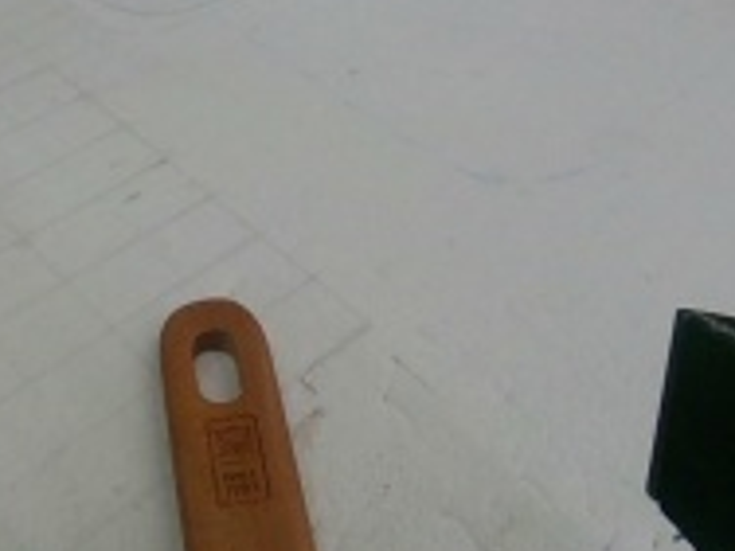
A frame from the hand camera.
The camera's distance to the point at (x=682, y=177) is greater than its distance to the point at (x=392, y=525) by 3 inches.
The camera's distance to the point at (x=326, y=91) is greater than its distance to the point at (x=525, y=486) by 3 inches.
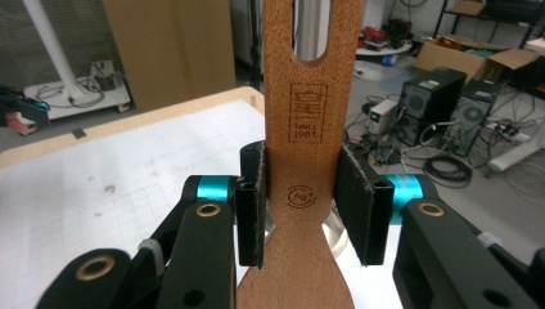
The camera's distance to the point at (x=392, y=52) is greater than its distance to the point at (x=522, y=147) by 45 inches.
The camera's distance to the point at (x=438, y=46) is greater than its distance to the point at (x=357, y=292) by 74 inches.
